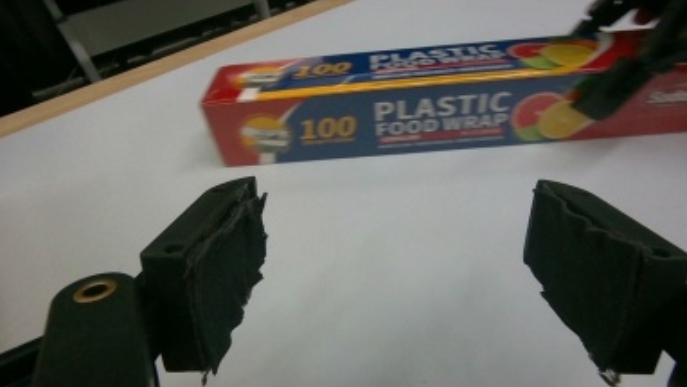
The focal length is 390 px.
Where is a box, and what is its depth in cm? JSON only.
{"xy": [481, 94], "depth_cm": 24.6}
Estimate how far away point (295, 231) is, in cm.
23.2
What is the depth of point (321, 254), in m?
0.218
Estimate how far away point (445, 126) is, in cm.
26.1
